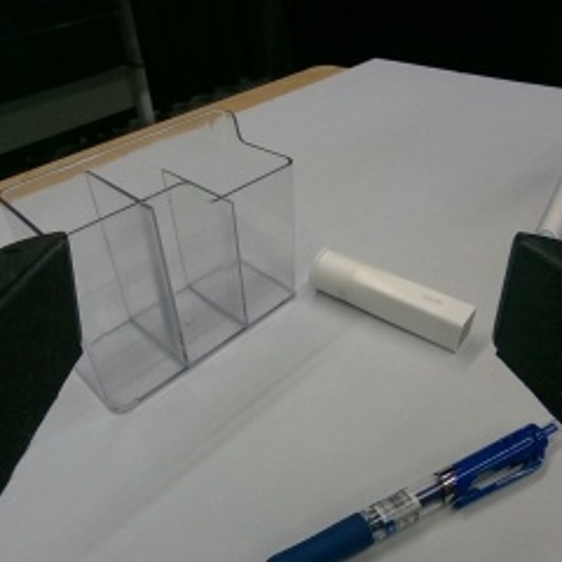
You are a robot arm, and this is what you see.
Query: If the photo were rotated 90 degrees clockwise, which would be further left: the slimmer white pen at x=422, y=310 or the blue pen at x=509, y=460?
Result: the blue pen
Query: Turn the picture a full 360 degrees. Is the slimmer white pen at x=422, y=310 now to the right or left of the blue pen at x=509, y=460?
Result: left
Query: Cropping away the lower part of the picture bit by bit, which of the slimmer white pen at x=422, y=310 or the blue pen at x=509, y=460 is the last to remain?
Result: the slimmer white pen
Query: Which way should the gripper drift, left or right, to steer clear of the blue pen at x=509, y=460?
Result: left
